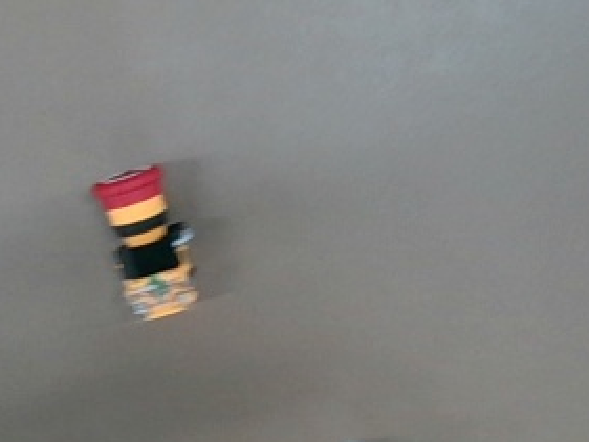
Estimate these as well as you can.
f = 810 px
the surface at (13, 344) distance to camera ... 0.456 metres
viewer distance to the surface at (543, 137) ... 0.440 metres
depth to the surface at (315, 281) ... 0.451 metres
